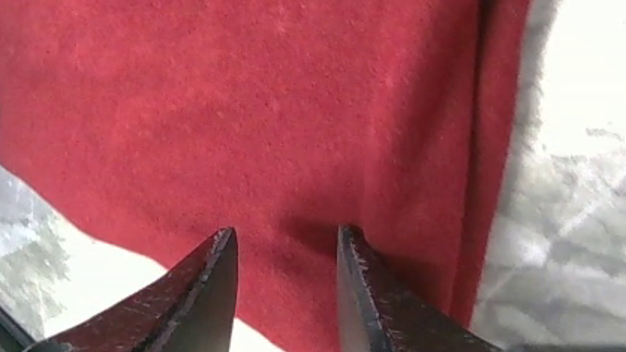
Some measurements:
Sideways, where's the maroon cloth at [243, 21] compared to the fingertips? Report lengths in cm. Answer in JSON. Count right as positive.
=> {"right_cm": -1.0}
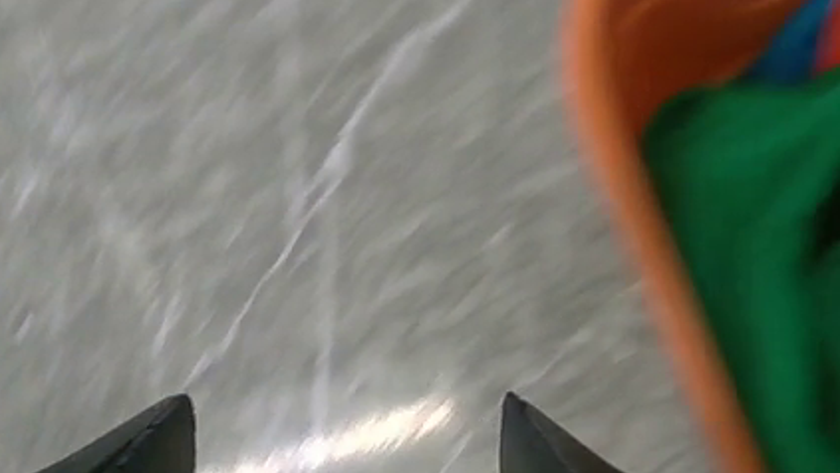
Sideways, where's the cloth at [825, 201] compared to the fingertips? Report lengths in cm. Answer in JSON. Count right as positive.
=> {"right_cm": 13.1}
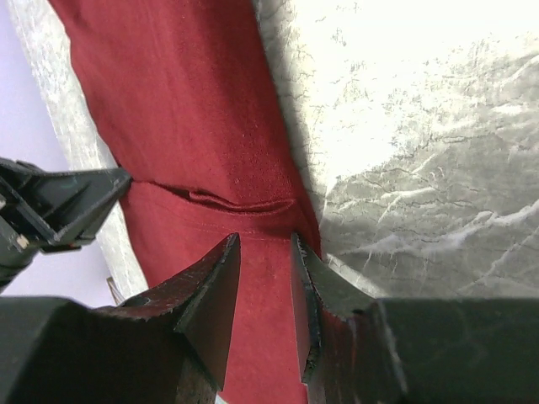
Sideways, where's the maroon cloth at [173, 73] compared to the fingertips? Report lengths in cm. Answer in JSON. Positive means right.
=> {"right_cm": -4.7}
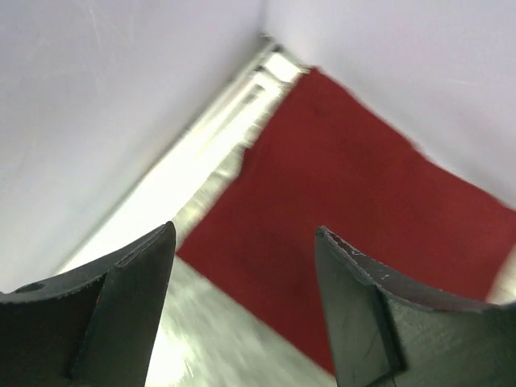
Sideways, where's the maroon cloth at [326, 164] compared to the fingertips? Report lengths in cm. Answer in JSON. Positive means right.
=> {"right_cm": 6.5}
